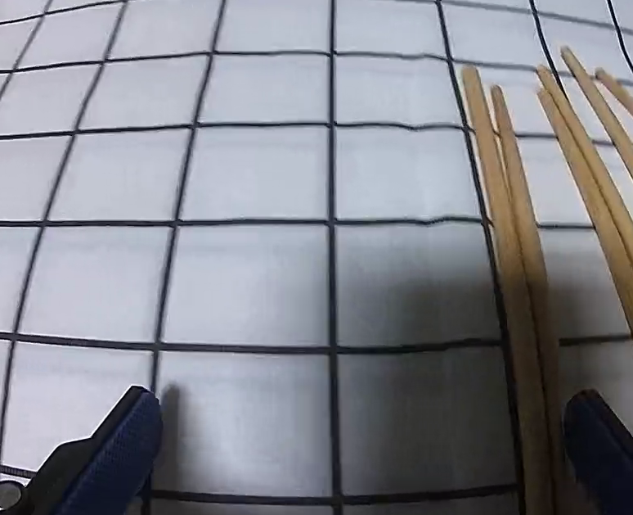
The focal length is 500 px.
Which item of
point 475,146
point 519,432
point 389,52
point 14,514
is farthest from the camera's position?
point 389,52

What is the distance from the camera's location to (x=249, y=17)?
19.3 cm

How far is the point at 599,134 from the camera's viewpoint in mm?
168

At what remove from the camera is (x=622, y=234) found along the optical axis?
143 mm

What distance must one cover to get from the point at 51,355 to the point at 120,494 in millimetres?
58

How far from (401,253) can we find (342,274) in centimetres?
1.9

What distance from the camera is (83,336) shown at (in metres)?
0.131

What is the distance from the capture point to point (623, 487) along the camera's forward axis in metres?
0.073

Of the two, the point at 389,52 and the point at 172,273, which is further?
the point at 389,52

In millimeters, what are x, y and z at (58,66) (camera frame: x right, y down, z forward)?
(-112, -80, 184)

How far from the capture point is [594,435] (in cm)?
8.8

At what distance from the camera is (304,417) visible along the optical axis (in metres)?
0.121

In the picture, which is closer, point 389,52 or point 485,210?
point 485,210

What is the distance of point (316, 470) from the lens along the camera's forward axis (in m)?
0.114

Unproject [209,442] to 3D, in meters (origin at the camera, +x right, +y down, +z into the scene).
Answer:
(-0.027, 0.046, 0.118)

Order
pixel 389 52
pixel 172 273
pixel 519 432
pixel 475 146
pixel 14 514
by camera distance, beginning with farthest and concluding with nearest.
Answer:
pixel 389 52
pixel 475 146
pixel 172 273
pixel 519 432
pixel 14 514

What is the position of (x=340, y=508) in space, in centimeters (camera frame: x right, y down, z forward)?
(0.5, 6.0, 10.9)

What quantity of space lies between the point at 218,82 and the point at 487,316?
4.93 inches

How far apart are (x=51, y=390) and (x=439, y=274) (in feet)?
0.378

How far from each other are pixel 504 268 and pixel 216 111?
110 millimetres

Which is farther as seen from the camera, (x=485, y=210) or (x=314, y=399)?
(x=485, y=210)

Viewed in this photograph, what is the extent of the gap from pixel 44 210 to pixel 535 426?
0.163 metres

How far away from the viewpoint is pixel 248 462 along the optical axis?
11.5 cm
